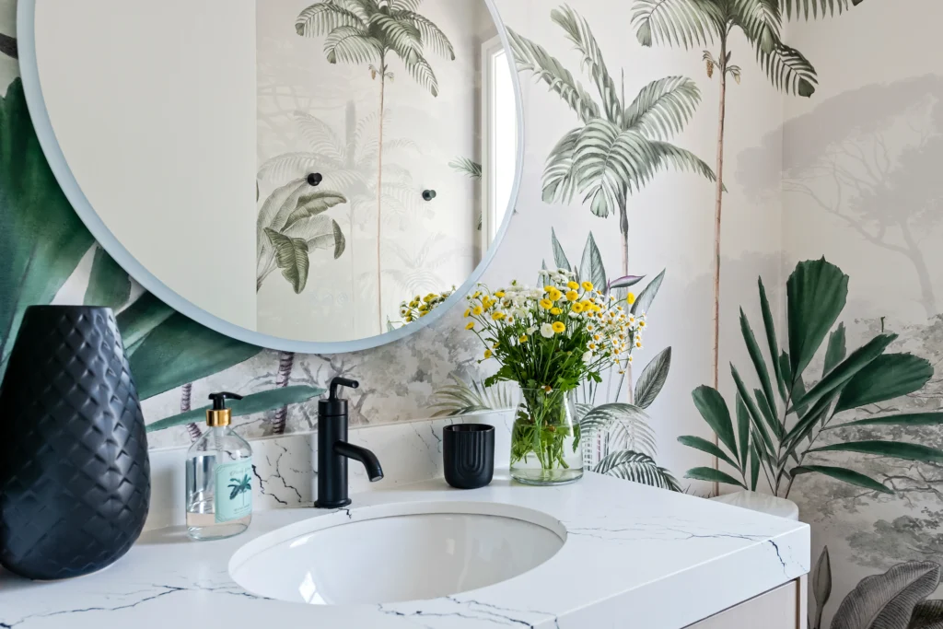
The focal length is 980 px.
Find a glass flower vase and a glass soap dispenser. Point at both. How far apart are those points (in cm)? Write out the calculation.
Glass flower vase: at (546, 438), depth ≈ 152.9 cm
Glass soap dispenser: at (219, 477), depth ≈ 126.5 cm
Offset across the image ≈ 44.4 cm
Depth offset = 152.9 - 126.5 = 26.4 cm
Distance = sqrt(offset across the image^2 + depth offset^2) = sqrt(44.4^2 + 26.4^2) = 51.7 cm
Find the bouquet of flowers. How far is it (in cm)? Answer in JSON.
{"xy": [550, 361], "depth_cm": 152.5}
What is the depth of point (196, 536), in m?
1.269
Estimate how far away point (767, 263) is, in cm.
217.3
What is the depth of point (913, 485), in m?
1.947
